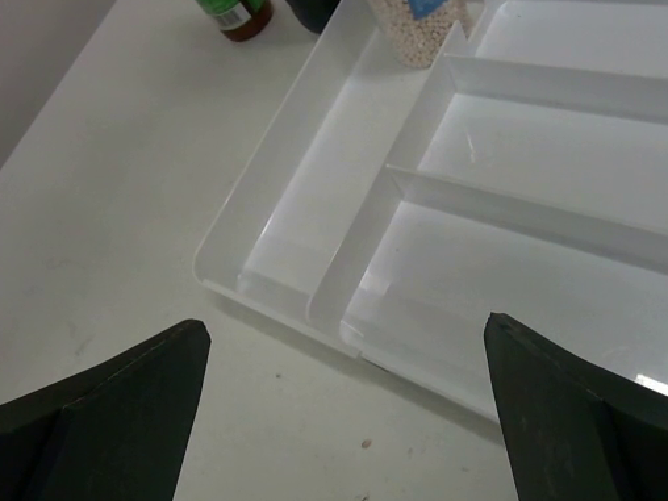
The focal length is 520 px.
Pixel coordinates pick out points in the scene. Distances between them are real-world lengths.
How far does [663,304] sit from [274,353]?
21.4 centimetres

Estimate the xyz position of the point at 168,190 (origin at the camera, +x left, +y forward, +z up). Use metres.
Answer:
(0.136, 0.435, 0.050)

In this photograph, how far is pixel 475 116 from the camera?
0.319 meters

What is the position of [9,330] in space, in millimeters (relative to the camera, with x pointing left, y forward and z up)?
(280, 457, -70)

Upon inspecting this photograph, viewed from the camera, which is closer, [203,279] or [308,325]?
[308,325]

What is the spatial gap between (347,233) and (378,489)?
13.4 cm

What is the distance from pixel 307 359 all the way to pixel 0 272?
14.13 inches

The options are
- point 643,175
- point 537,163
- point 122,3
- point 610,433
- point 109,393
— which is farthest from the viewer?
point 122,3

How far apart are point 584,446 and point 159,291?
0.354 m

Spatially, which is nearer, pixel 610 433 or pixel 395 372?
pixel 610 433

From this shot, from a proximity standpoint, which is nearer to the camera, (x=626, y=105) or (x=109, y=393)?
(x=109, y=393)

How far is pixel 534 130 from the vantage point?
0.297 metres

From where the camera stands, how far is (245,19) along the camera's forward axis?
452 millimetres

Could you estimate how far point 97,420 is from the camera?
9.0cm

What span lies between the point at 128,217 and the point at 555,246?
0.342 meters

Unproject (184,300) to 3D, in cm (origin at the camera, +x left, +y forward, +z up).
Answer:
(10.6, 37.4, -3.6)

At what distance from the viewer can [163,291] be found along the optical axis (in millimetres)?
388

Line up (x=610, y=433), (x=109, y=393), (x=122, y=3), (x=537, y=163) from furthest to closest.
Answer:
(x=122, y=3), (x=537, y=163), (x=109, y=393), (x=610, y=433)

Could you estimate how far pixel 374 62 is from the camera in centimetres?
38.2

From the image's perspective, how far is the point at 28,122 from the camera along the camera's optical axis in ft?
2.151

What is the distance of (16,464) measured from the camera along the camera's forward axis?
0.070 m

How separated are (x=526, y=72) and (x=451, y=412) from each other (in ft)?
0.636

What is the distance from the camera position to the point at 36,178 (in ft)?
1.784
